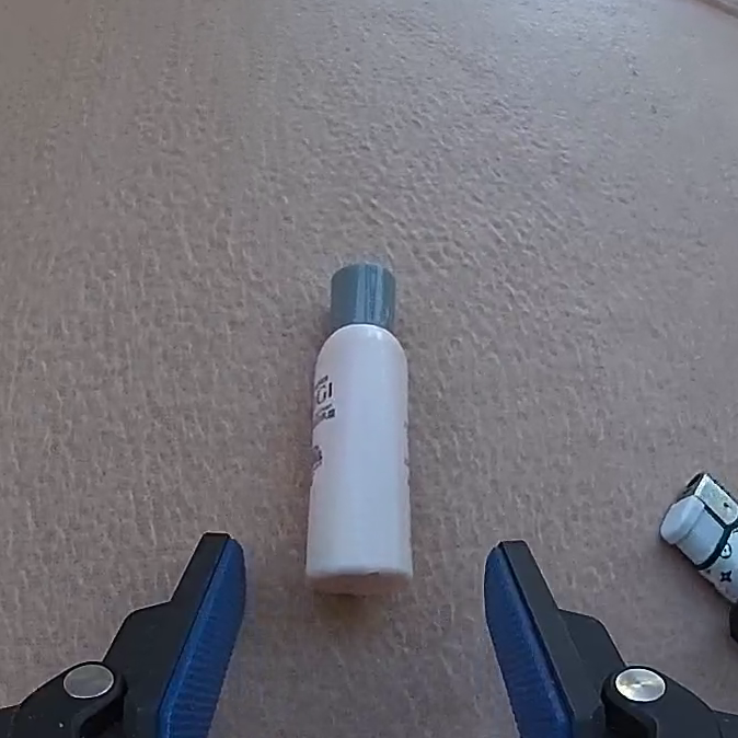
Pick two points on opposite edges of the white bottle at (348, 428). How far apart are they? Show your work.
Real size: about 1.9 cm
Endpoints: (311, 428), (407, 428)
Size in the image = 407 - 311 = 96 px
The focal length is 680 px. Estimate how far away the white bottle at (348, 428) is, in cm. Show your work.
Distance from the camera = focal length * real size / size in the image = 680 * 1.9 / 96 = 13.5 cm
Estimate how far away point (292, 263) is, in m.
0.168
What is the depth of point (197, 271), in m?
0.160
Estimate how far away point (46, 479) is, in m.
0.129
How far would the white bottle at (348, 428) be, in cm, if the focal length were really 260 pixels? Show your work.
Distance from the camera = focal length * real size / size in the image = 260 * 1.9 / 96 = 5.1 cm
